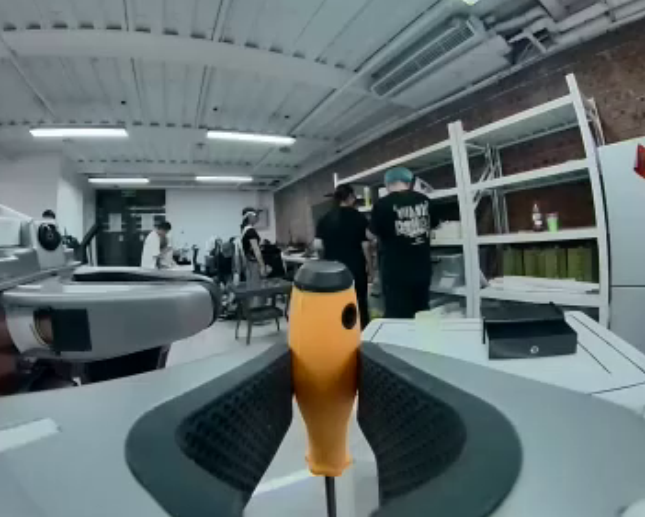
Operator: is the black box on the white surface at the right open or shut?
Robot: it looks shut
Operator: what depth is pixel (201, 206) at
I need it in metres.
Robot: Approximately 5.62 m.
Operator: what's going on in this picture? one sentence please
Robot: a gripper is holding an orange and black handled tool upright in a workshop-like room, with several people standing around and white shelves along a brick wall.
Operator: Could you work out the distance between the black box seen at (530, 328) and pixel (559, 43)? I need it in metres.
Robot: Approximately 2.33 m.
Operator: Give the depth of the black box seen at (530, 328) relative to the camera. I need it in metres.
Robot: Approximately 0.73 m.
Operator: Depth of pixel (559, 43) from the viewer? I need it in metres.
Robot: Approximately 1.35 m.
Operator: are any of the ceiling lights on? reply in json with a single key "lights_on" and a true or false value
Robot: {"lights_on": true}
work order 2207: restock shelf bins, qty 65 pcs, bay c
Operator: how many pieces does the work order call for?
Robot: 65 pcs
